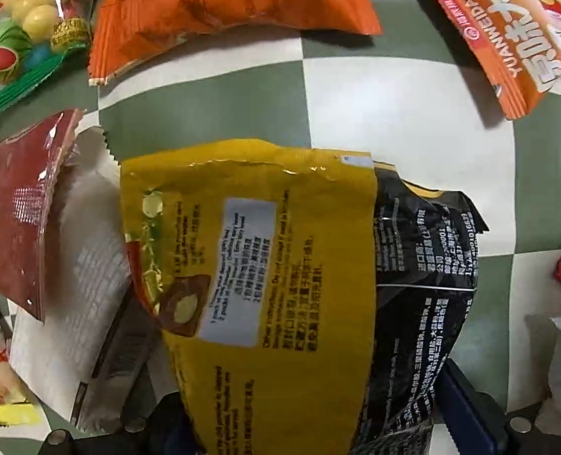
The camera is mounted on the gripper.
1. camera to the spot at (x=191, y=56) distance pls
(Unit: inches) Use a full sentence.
The spot at (x=191, y=56) appears at a camera distance of 3.6 inches.
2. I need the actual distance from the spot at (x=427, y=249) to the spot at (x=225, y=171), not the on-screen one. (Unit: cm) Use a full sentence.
The distance of the spot at (x=427, y=249) from the spot at (x=225, y=171) is about 5.6 centimetres.
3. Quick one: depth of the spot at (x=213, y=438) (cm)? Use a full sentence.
From where the picture was taken, the spot at (x=213, y=438) is about 6.4 centimetres away.
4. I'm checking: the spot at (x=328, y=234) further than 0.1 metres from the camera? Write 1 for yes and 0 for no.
0
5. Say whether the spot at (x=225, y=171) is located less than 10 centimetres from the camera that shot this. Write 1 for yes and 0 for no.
1
